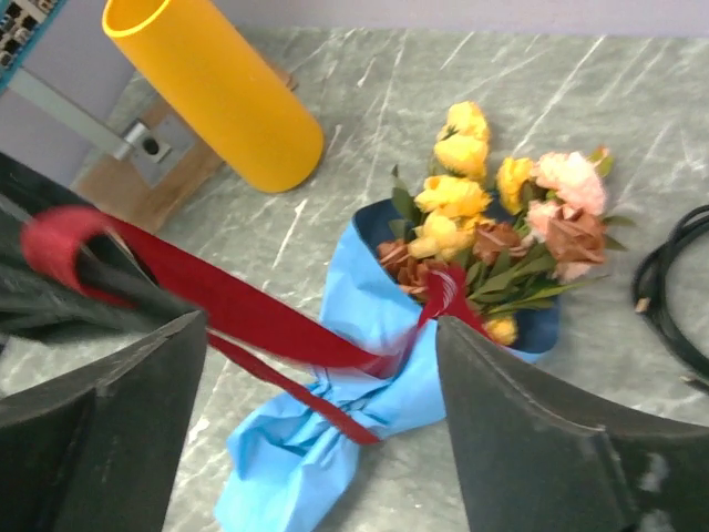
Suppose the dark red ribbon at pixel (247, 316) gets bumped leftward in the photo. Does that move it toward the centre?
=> no
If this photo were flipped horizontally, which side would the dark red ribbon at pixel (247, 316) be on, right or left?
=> right
